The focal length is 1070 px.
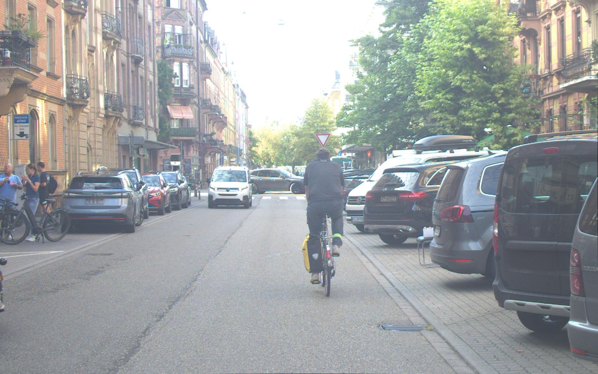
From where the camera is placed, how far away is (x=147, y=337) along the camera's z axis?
1001 cm

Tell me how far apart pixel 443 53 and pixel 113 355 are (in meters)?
37.2

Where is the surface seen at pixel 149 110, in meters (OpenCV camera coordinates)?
(-8.00, -3.91, 57.93)

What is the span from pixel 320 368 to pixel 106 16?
40480mm

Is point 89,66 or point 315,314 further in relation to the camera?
point 89,66

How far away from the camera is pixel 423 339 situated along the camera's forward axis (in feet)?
32.7

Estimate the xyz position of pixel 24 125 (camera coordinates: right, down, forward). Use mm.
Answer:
(-7929, -1666, 31004)

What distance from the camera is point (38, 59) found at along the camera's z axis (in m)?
30.6

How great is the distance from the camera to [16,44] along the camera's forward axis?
30146 mm

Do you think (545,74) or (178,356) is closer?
(178,356)

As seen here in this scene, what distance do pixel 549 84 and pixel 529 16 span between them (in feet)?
11.0

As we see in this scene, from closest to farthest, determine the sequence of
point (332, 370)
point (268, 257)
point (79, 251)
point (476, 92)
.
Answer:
1. point (332, 370)
2. point (268, 257)
3. point (79, 251)
4. point (476, 92)

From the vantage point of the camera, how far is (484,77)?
4267 centimetres

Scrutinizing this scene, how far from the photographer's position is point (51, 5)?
36.8m

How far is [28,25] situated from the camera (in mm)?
33510

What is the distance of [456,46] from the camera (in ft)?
140

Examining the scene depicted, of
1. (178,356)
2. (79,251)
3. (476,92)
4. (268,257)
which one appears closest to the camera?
(178,356)

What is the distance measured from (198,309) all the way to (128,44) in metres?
40.8

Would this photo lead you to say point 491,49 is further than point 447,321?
Yes

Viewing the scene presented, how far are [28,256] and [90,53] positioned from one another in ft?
83.5

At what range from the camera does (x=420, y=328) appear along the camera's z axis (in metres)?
10.8

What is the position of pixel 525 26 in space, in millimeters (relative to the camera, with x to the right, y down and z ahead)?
(9612, -6559, 44861)

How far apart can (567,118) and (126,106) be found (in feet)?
65.8
